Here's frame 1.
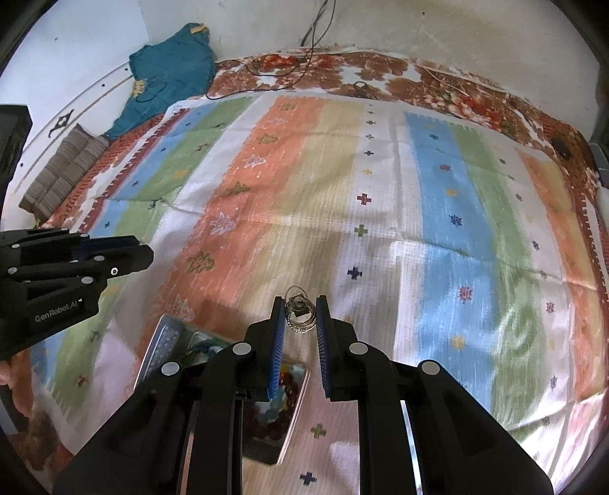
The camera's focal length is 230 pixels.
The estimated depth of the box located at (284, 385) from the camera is 20.0 cm.
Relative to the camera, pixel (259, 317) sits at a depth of 24.6 cm.
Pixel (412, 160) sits 35.9 cm from the camera.
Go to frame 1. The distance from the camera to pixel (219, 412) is 5.0 cm.
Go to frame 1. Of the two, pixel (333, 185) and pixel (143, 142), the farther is pixel (143, 142).
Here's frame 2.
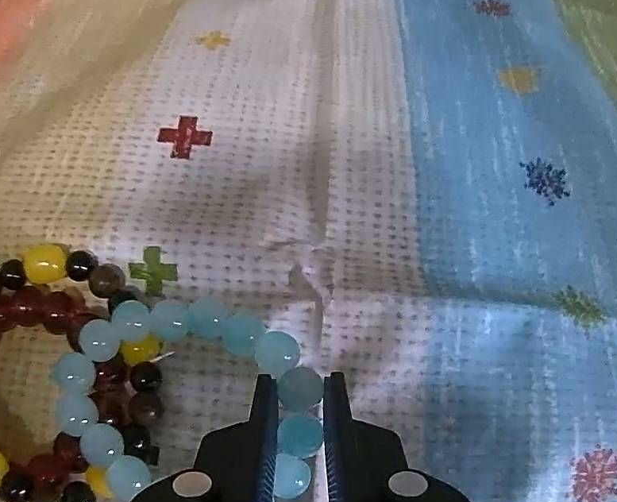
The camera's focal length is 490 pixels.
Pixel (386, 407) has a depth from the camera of 13.3 cm.
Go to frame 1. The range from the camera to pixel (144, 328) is 23.3 cm.
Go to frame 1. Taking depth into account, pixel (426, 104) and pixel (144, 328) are 78.7 cm apart.
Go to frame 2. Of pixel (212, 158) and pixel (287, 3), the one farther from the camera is pixel (287, 3).
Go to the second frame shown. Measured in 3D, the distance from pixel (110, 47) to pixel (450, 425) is 21.6 cm.
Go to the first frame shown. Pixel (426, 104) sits 49.8 cm from the camera.
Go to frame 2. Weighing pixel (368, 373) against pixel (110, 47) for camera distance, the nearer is pixel (368, 373).
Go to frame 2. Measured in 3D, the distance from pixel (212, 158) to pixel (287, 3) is 10.9 cm.
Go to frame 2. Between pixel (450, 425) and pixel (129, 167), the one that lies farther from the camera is pixel (129, 167).
